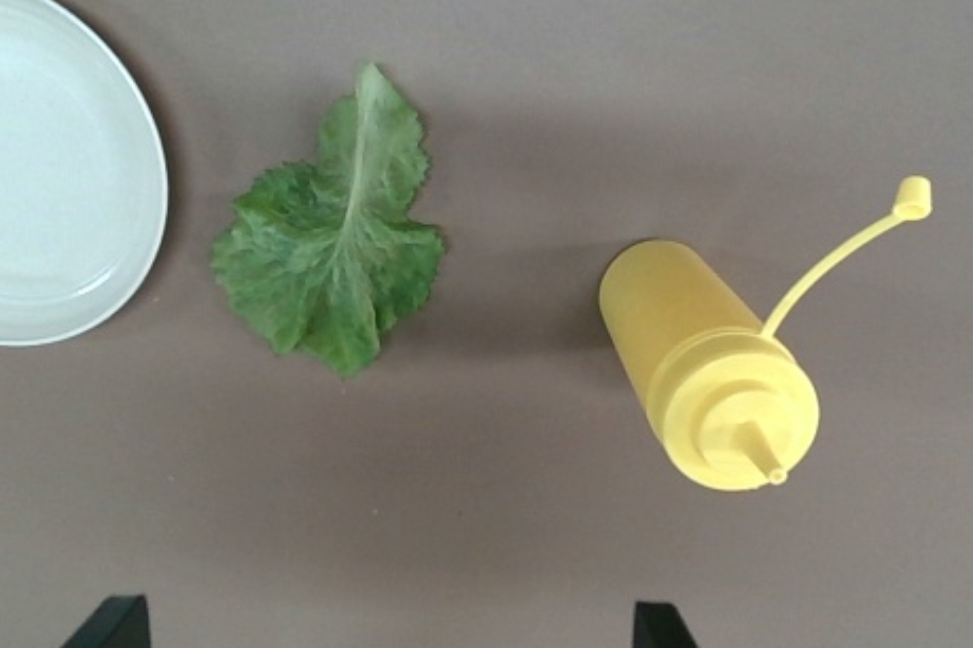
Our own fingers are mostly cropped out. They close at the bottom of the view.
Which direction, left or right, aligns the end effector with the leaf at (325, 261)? left
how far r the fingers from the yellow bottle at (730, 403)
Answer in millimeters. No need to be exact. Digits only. 189
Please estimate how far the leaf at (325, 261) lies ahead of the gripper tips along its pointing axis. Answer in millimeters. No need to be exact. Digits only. 297
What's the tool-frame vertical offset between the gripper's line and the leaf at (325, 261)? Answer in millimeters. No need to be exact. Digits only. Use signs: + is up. 60
